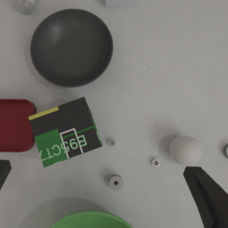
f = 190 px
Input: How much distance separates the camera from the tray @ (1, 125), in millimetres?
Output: 354 millimetres.
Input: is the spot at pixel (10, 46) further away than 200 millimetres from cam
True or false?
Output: true
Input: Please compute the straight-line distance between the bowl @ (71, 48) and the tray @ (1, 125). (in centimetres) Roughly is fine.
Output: They're about 20 centimetres apart.
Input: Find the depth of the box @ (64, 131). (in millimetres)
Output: It's roughly 274 millimetres from the lens.
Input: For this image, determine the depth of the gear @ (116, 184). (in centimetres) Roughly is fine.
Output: That's 34 centimetres.
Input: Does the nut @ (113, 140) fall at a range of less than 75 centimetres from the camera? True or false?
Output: true
